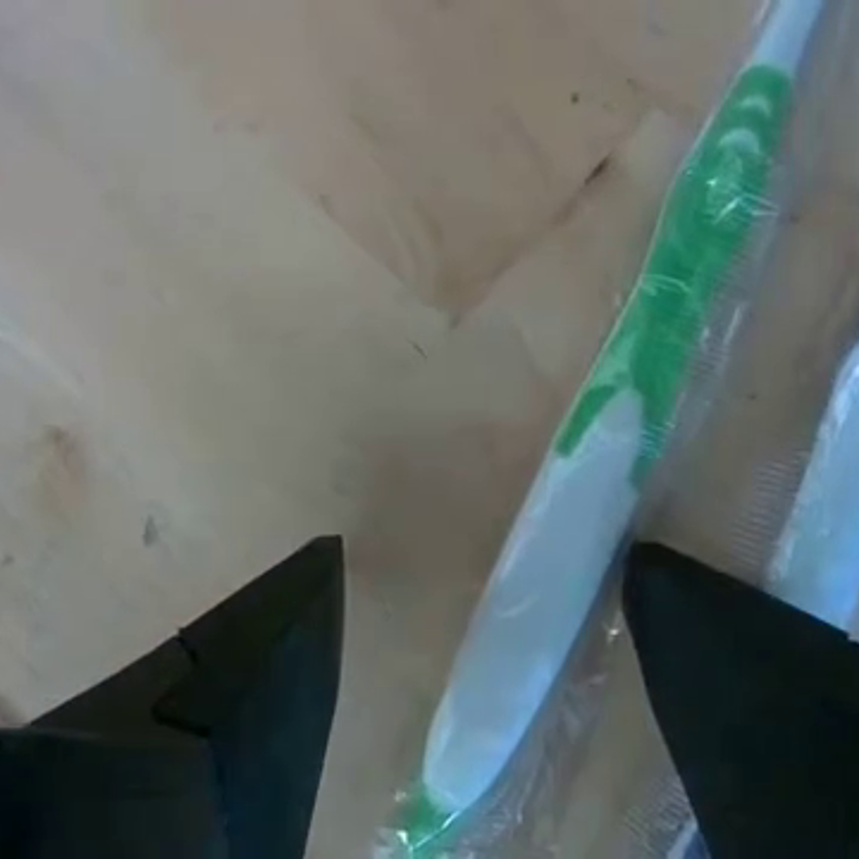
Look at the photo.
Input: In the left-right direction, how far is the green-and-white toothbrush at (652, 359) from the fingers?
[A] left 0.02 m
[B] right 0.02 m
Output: [B] right 0.02 m
